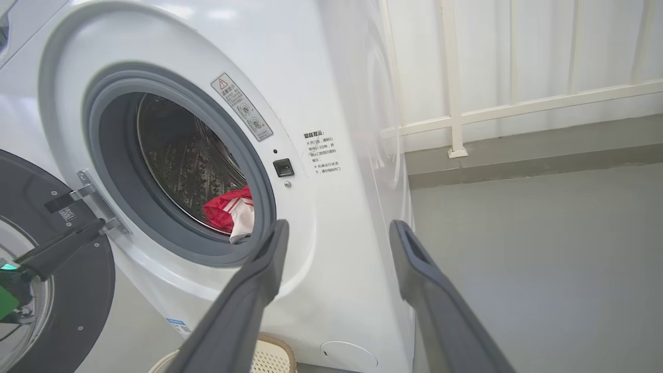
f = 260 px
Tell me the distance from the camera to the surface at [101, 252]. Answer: From the viewpoint of this photo, the surface at [101, 252] is 43.4cm away.
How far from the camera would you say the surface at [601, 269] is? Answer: The distance between the lens and the surface at [601, 269] is 51.4cm.
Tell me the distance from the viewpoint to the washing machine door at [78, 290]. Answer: The estimated depth of the washing machine door at [78, 290] from the camera is 40.2cm.
